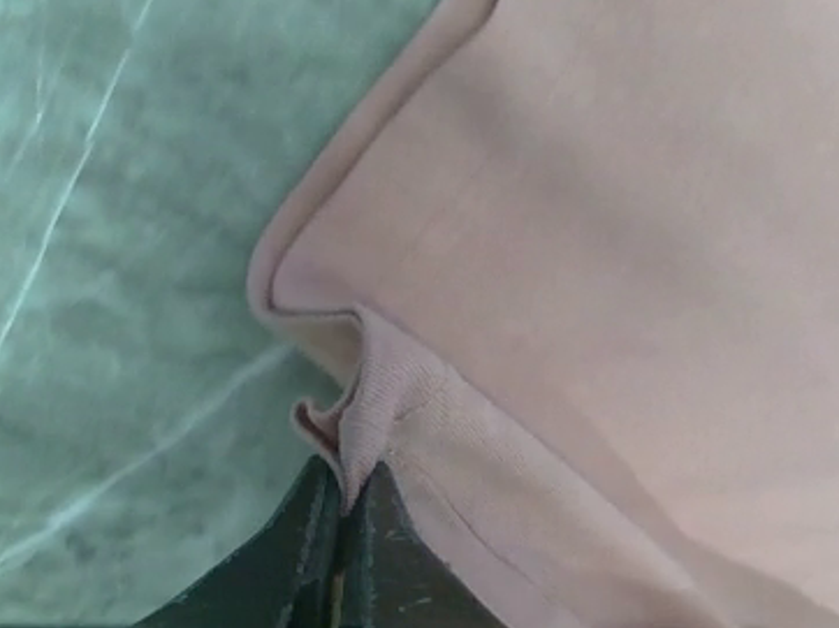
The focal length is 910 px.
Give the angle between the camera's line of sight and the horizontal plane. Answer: 60°.
